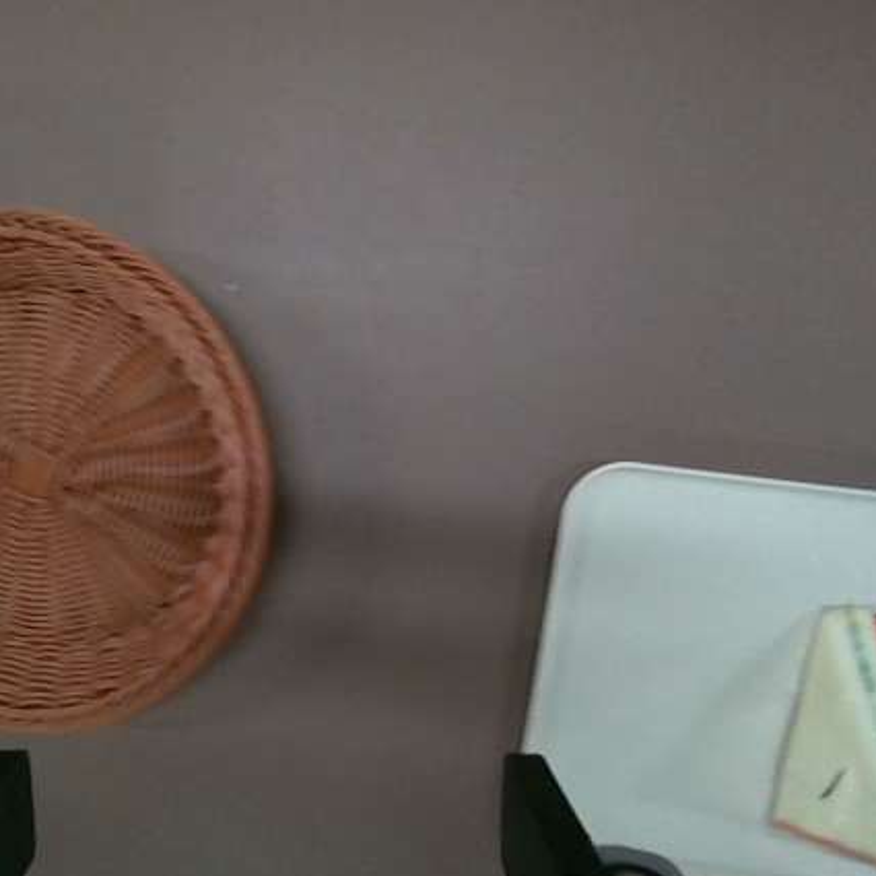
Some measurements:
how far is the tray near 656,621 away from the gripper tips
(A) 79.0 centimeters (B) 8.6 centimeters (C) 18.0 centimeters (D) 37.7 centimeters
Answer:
D
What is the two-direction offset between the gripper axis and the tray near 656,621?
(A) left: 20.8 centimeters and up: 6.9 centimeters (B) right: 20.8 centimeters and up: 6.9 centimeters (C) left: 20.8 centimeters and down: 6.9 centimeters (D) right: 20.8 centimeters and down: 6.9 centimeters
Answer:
D
